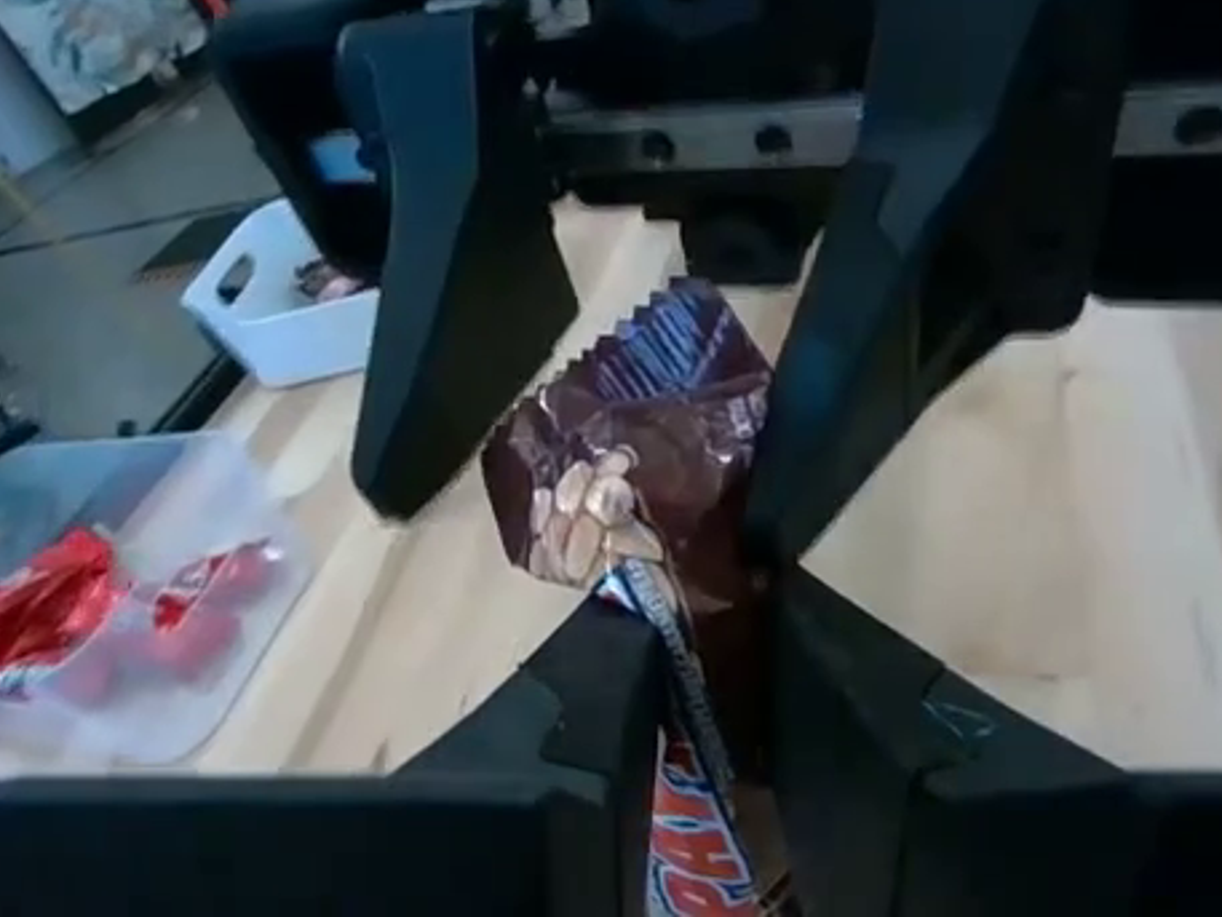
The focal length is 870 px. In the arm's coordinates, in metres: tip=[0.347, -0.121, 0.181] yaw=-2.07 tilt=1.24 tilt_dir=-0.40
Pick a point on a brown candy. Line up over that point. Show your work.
Brown candy: pixel (635, 463)
Spot straight below the gripper: (707, 595)
Gap right in the picture ≈ -0.003 m
Gap up in the picture ≈ -0.001 m
Picture right, in the arm's axes = (cos(yaw), sin(yaw)) = (cos(-2.07), sin(-2.07)) = (-0.479, -0.878)
Picture up, in the arm's axes = (-sin(yaw), cos(yaw)) = (0.878, -0.479)
Move = gap right · picture right + gap up · picture up = -0.003 · (-0.479, -0.878) + (-0.001) · (0.878, -0.479) = (0.001, 0.003) m
New position = tip + move = (0.347, -0.121) + (0.001, 0.003) = (0.348, -0.118) m
Length of the move = √(0.001² + 0.003²) = 0.003 m
Lined up to begin with (within 0.02 m)? 0.003 < 0.02, so yes
